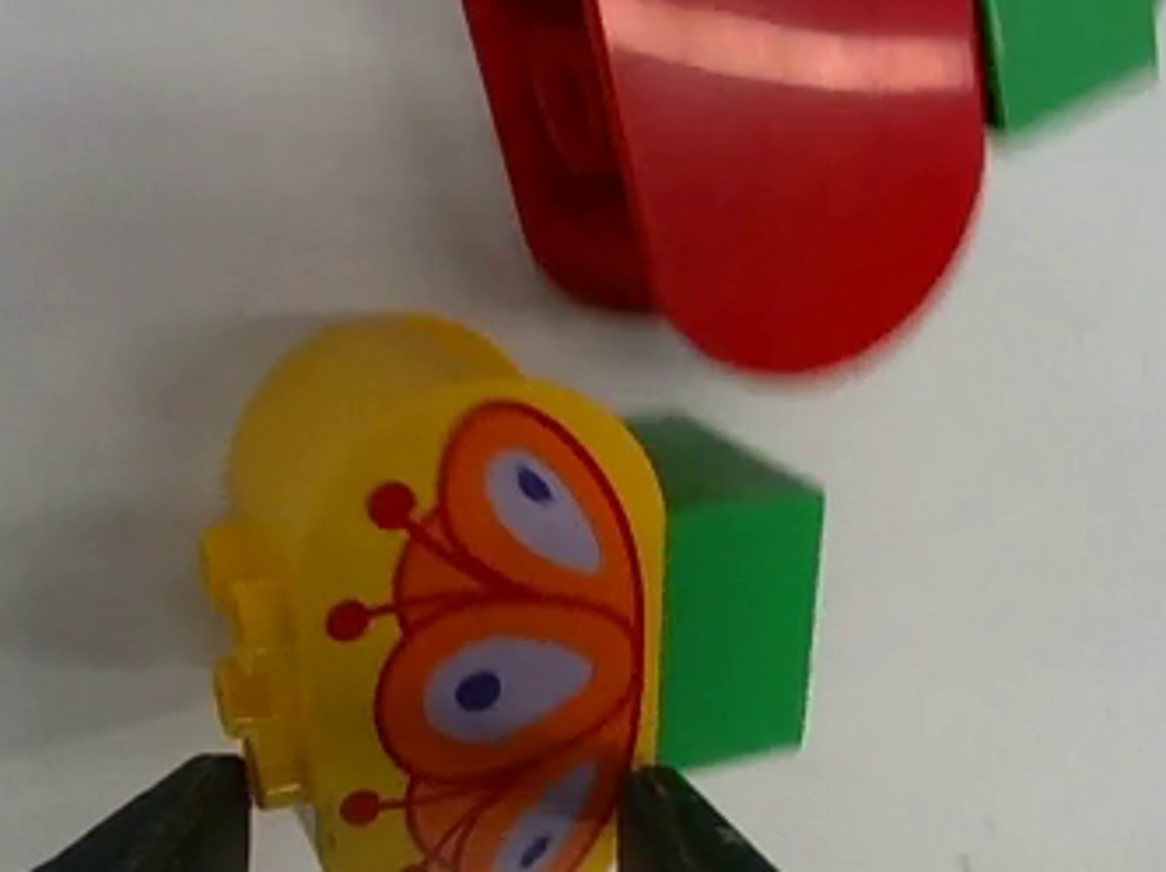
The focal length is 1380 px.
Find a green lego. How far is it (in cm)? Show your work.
Position in the image: (744, 516)
Edges: (725, 444), (748, 755)
Apparent span = √((748 - 725)² + (755 - 444)²) = 312 px
True span ≈ 3.6 cm
Depth = focal length × true span / apparent span = 1380 × 3.6 / 312 = 15.9 cm
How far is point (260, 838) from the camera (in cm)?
17.0
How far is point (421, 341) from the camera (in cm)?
14.2
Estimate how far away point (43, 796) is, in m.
0.16
